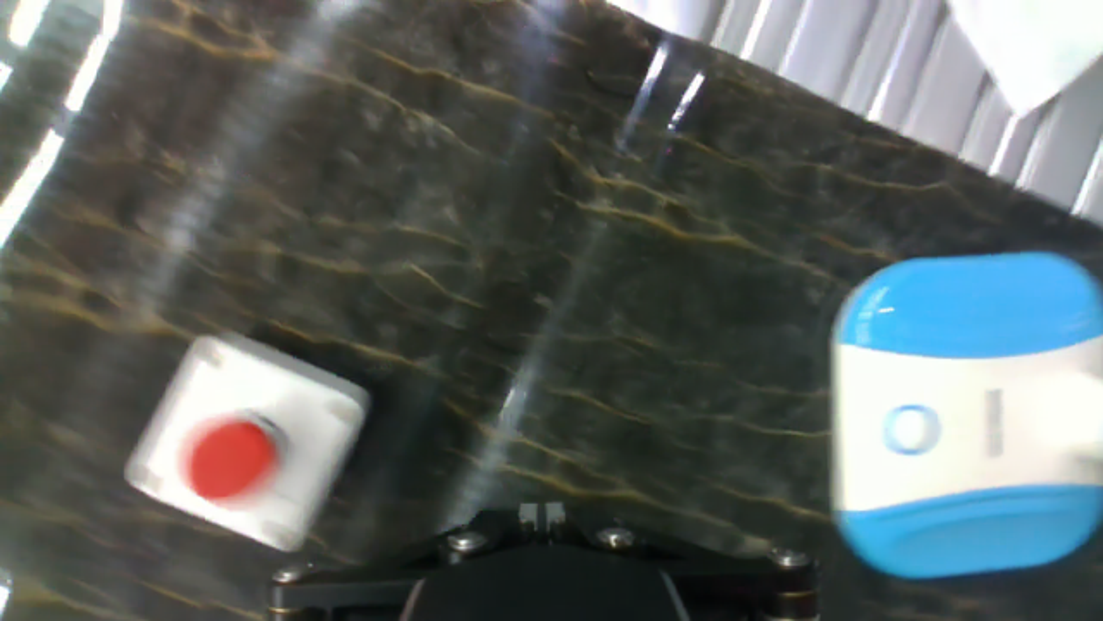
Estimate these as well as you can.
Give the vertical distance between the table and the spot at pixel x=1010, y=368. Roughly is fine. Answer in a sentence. Its height is 3 cm.
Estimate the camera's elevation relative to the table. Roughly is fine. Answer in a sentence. The camera is at 41 cm.
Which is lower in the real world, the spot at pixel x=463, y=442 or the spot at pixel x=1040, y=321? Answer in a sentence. It's the spot at pixel x=463, y=442.
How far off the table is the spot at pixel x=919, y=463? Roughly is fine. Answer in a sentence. It's 3 cm up.
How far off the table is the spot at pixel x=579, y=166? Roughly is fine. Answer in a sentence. Its height is 0 cm.
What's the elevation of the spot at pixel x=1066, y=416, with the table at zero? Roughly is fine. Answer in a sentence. Its height is 3 cm.
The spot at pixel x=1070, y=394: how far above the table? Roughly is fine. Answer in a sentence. It's 3 cm up.
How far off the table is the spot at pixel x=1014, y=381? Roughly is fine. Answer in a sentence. It's 3 cm up.
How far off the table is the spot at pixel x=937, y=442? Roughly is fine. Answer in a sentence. It's 3 cm up.
